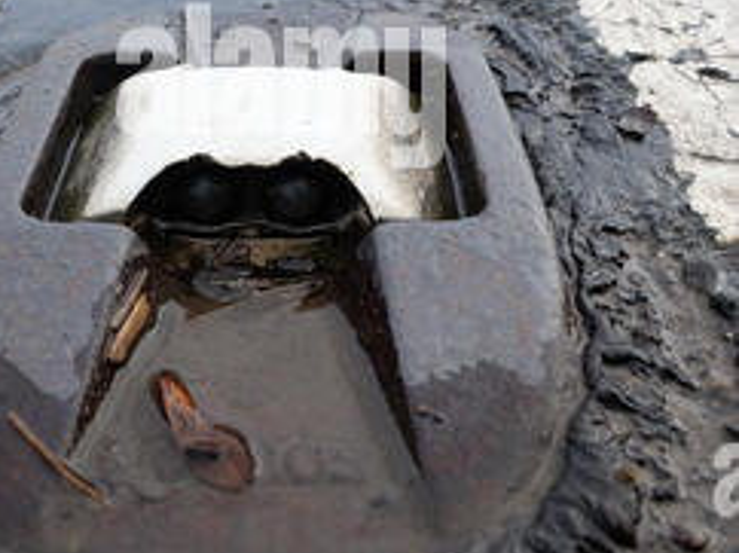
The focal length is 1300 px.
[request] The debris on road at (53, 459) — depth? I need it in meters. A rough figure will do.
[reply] 0.30 m
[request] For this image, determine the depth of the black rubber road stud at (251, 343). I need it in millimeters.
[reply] 343 mm
